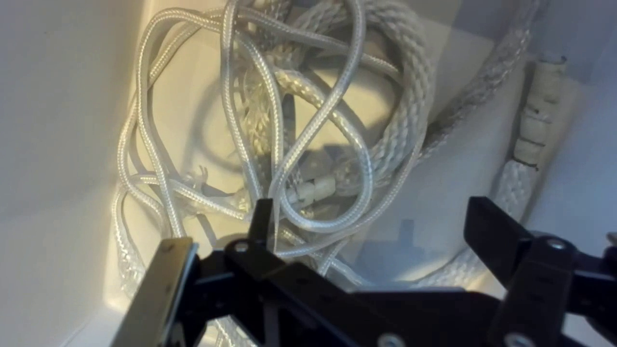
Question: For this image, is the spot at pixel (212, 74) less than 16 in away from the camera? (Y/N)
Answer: Y

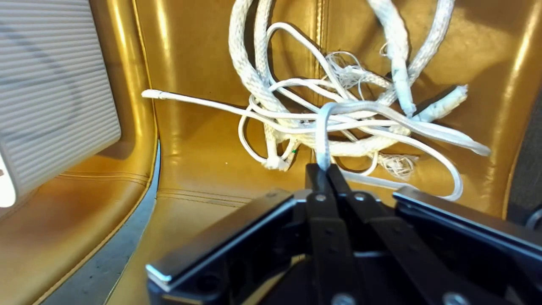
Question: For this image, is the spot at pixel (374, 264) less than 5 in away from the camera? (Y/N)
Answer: Y

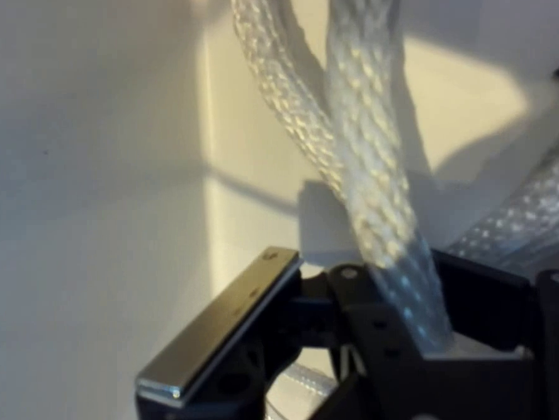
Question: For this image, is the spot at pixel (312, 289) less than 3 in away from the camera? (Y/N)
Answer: N

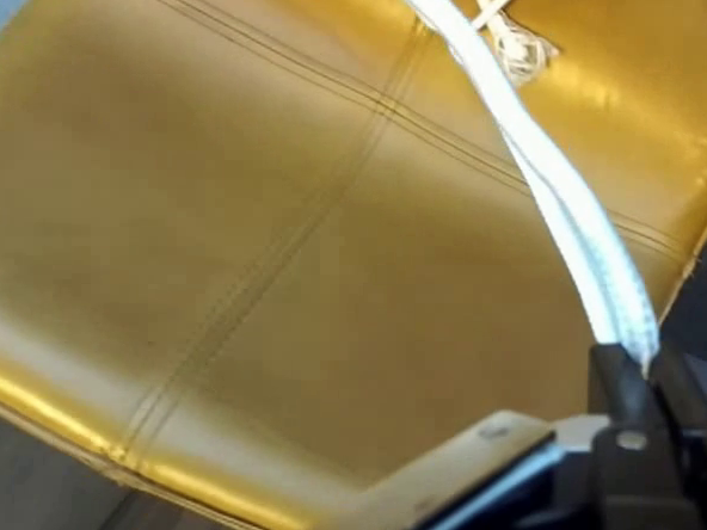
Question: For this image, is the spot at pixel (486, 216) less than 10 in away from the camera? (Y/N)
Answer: N

